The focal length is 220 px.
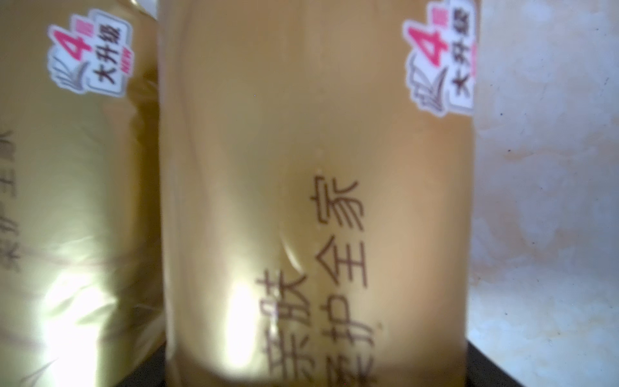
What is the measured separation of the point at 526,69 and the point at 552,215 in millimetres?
91

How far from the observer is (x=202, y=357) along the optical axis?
0.176ft

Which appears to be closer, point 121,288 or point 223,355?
point 223,355

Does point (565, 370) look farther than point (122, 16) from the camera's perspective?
Yes

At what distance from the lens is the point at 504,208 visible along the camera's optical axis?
0.142m

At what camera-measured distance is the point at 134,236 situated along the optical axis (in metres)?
0.078

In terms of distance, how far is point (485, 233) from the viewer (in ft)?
0.469

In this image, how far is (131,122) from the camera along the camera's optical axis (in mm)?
76

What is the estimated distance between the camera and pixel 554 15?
0.140m

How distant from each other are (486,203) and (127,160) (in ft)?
0.634

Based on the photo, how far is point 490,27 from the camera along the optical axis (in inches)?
5.58

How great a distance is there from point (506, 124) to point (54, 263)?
23.2 cm

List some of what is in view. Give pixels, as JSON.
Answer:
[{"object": "gold tissue pack", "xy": [318, 151]}]

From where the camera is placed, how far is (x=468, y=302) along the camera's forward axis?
5.66 inches

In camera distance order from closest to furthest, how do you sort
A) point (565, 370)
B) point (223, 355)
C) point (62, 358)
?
1. point (223, 355)
2. point (62, 358)
3. point (565, 370)

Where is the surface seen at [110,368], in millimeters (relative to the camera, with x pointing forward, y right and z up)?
(76, -71, -59)

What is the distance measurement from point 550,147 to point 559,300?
9.4 centimetres

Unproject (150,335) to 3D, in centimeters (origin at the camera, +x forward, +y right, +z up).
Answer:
(8.3, -6.2, -5.2)
